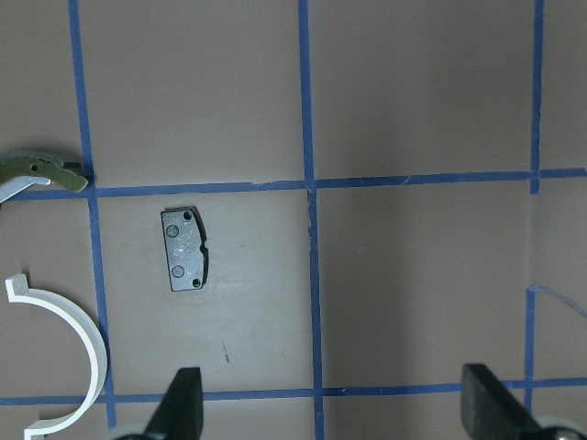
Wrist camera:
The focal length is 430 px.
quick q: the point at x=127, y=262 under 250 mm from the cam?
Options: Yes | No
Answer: No
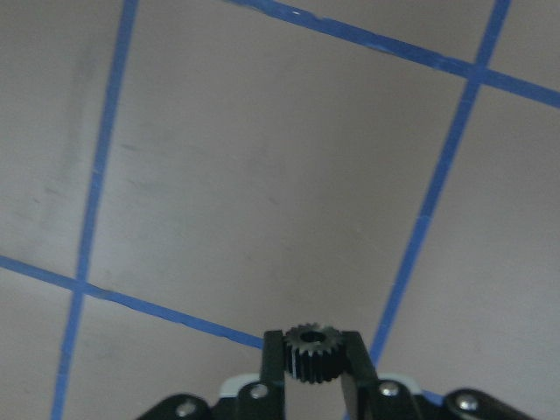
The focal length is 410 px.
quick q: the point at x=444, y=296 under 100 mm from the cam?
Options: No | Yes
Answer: No
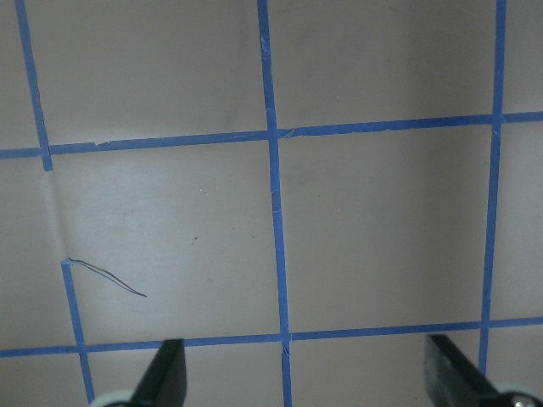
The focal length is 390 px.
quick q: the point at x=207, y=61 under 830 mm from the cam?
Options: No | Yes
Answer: Yes
